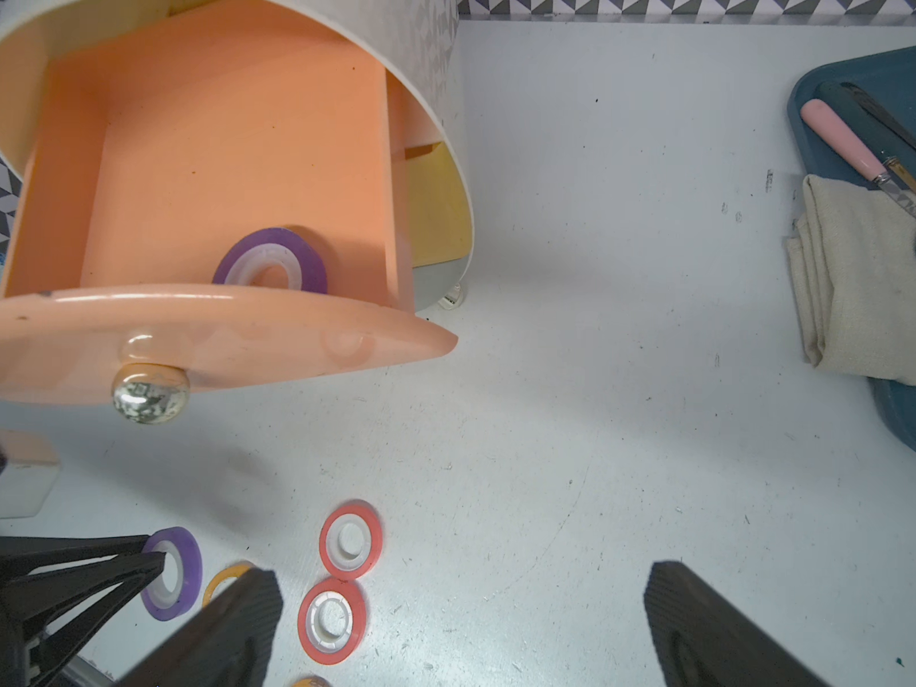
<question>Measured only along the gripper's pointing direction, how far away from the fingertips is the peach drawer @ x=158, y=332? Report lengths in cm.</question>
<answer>3.8 centimeters</answer>
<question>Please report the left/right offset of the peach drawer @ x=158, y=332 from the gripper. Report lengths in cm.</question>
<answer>left 8.4 centimeters</answer>
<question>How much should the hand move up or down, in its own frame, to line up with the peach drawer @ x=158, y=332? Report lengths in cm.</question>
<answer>up 4.5 centimeters</answer>
